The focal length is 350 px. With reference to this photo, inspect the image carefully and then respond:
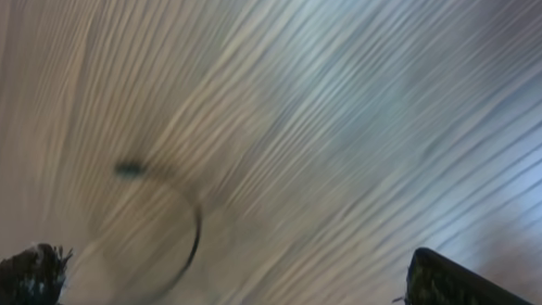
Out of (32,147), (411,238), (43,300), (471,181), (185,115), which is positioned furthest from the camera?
(32,147)

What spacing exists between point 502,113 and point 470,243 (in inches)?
4.04

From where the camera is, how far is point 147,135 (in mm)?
348

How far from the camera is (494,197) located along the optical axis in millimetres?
259

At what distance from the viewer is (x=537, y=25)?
0.212 meters

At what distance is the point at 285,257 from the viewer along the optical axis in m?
0.349

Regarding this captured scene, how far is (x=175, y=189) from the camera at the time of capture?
36.5 cm

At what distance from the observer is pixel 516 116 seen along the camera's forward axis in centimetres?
23.5

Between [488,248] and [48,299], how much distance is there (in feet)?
0.951

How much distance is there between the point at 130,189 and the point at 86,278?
21.3 cm

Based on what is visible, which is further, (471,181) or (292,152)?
(292,152)

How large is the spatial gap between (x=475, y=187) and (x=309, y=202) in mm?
124

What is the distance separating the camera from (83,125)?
37.5 centimetres

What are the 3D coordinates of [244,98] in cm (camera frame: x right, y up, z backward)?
(-2.2, 4.6, -29.3)

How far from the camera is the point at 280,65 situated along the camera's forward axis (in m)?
0.271

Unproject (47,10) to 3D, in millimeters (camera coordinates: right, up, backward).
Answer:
(-226, 144, -328)

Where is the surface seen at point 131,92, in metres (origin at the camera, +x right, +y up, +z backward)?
(-0.137, 0.059, -0.333)

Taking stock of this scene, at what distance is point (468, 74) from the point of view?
23.3 cm

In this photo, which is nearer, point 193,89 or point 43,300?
point 43,300

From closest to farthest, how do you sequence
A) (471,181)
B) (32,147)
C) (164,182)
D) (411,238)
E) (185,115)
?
(471,181), (411,238), (185,115), (164,182), (32,147)

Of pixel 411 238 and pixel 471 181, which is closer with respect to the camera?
pixel 471 181

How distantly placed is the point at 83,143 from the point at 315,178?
0.269 meters

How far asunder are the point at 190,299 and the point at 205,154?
0.205 meters
